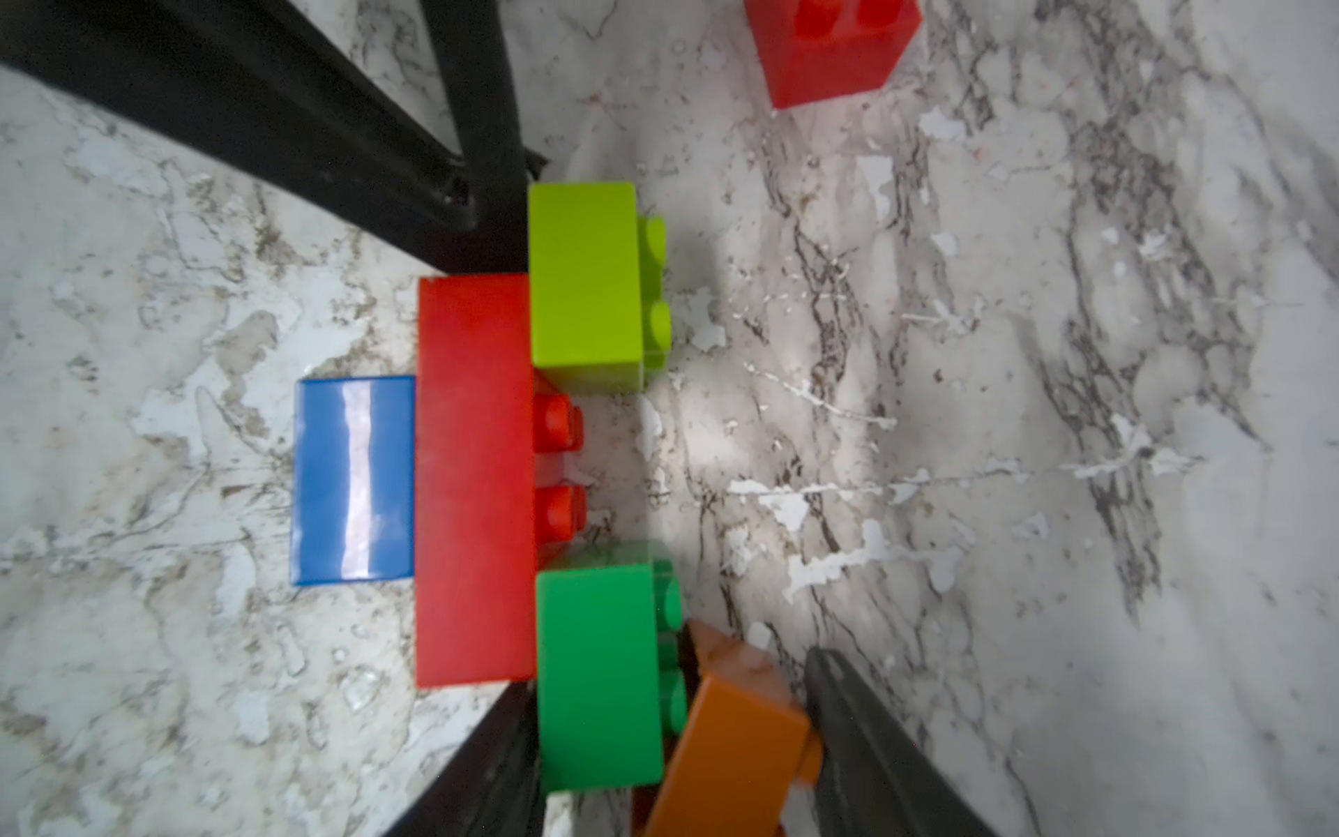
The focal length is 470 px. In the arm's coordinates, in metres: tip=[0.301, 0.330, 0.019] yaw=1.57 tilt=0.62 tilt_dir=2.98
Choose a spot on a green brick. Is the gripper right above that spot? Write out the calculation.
Green brick: pixel (607, 594)
Spot straight below the gripper: (675, 683)
Gap right in the image ≈ -0.014 m
Gap up in the image ≈ 0.020 m
Image right, in the arm's axes = (cos(yaw), sin(yaw)) = (cos(1.57), sin(1.57)) = (0.001, 1.000)
Image up, in the arm's axes = (-sin(yaw), cos(yaw)) = (-1.000, 0.001)
Move = gap right * image right + gap up * image up = -0.014 * (0.001, 1.000) + 0.020 * (-1.000, 0.001) = (-0.020, -0.014) m
Target = tip + move = (0.301, 0.330) + (-0.020, -0.014) = (0.281, 0.316) m
Distance to move = sqrt((-0.020)^2 + (-0.014)^2) = 0.024 m
Lined up (within 0.02 m)? 0.024 >= 0.02, so no
